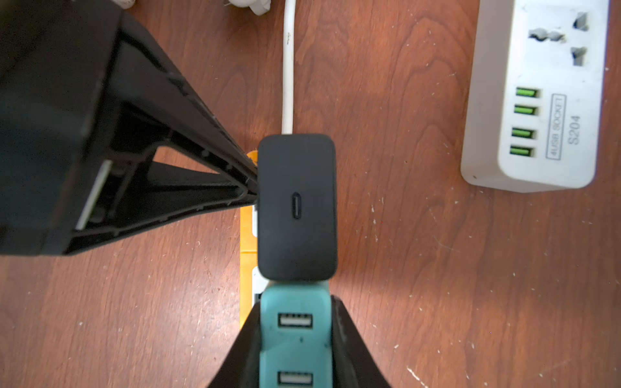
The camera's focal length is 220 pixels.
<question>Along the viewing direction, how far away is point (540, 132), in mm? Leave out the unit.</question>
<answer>119</answer>
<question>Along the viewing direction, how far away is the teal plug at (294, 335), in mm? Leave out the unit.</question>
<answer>72</answer>
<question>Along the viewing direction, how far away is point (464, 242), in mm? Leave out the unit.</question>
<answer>147</answer>
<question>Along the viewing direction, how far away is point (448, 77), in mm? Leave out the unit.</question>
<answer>155</answer>
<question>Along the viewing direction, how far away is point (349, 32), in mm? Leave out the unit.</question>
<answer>162</answer>
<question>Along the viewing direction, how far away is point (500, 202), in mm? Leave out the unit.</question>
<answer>147</answer>
